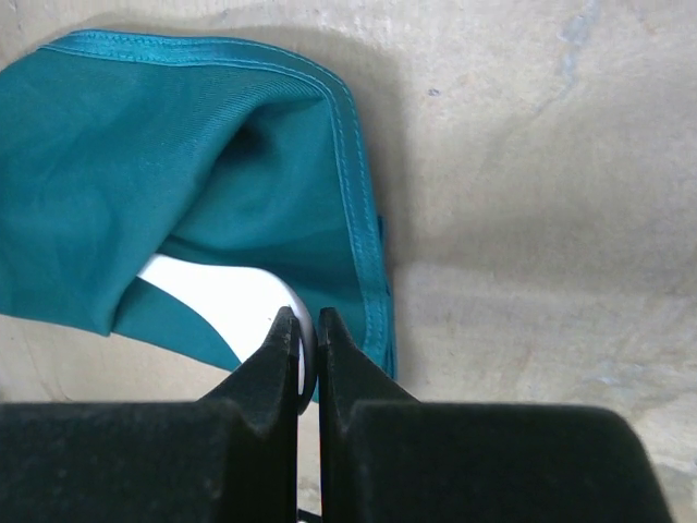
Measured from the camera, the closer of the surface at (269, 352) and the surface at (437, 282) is the surface at (269, 352).
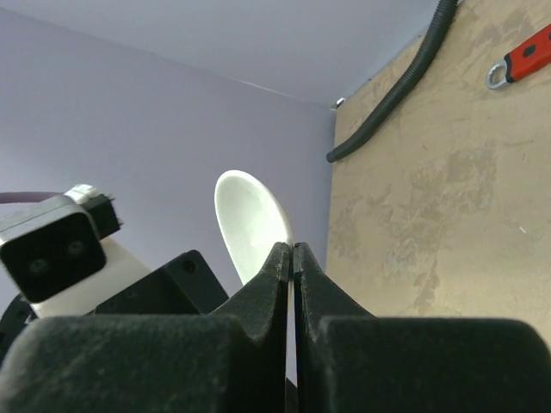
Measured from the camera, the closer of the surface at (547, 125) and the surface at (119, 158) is the surface at (547, 125).
